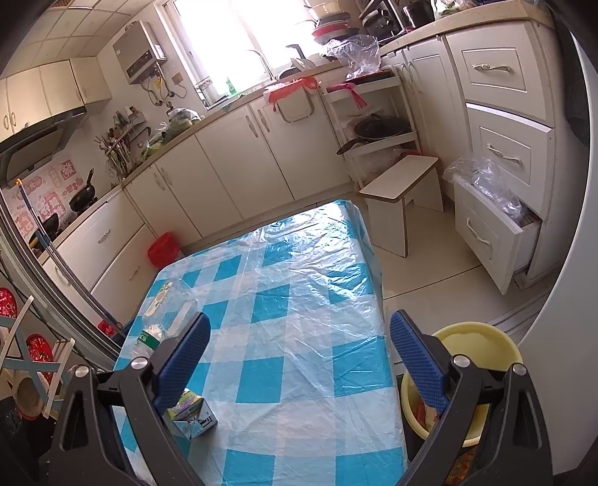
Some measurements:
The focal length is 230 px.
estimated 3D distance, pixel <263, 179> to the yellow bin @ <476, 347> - 131.0 cm.
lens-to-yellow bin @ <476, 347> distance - 31.0 cm.
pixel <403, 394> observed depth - 27.3 cm.
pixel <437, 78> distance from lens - 52.3 cm.
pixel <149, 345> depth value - 28.4 cm.
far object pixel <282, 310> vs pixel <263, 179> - Pixel <263, 179>.
